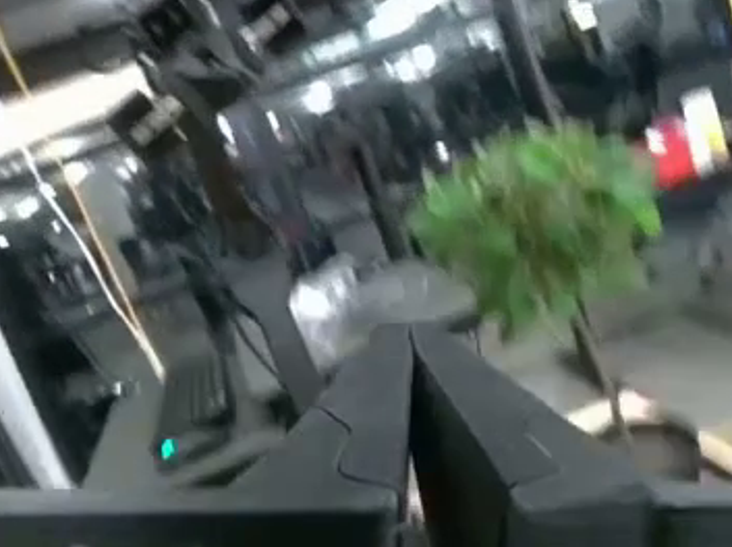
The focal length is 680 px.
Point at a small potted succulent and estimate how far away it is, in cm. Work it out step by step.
Position in the image: (536, 220)
Edge pixels: (505, 336), (646, 165)
Size in the image = √((646 - 505)² + (336 - 165)²) = 222 px
Physical size ≈ 19.0 cm
Depth = focal length · physical size / size in the image = 680 · 19.0 / 222 = 58.2 cm
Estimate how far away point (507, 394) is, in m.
0.077
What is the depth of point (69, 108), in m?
3.564
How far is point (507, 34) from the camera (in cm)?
407.2
